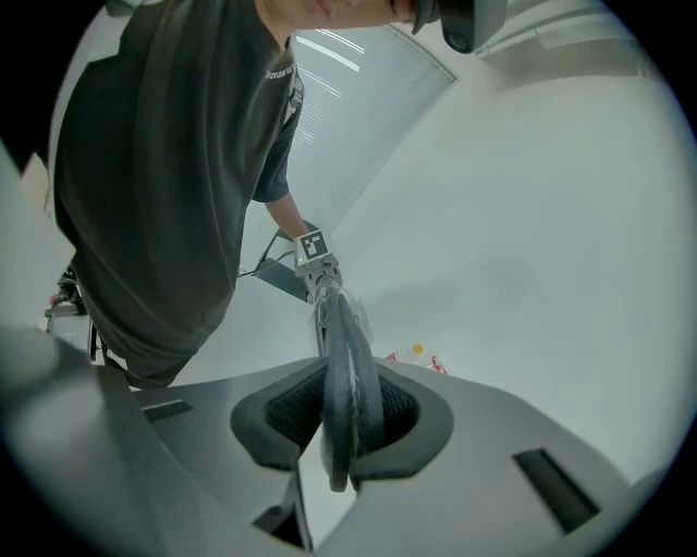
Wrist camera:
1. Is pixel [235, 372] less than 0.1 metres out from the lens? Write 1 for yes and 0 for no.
0
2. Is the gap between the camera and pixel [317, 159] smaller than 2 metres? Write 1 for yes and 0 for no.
1
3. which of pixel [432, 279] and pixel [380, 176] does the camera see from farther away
pixel [380, 176]
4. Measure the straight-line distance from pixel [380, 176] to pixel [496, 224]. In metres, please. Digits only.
0.926
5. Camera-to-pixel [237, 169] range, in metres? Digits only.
0.171
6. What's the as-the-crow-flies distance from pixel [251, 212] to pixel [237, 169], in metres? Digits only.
1.203
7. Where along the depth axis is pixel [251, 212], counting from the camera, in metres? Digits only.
1.141
